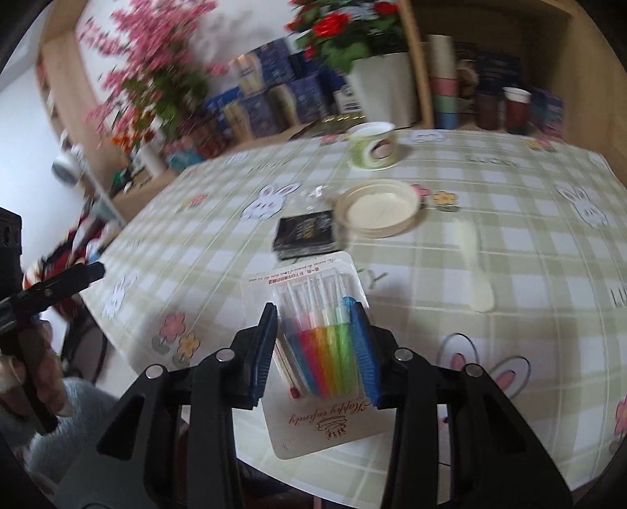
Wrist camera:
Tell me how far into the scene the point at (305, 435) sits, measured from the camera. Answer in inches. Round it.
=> roughly 4 inches
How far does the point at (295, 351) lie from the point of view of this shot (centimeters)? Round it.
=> roughly 12 centimeters
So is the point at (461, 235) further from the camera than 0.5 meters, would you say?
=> no
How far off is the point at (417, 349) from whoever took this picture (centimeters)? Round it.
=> roughly 14 centimeters
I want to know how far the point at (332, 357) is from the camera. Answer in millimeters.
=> roughly 112 millimeters
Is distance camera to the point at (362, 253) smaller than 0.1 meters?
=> no
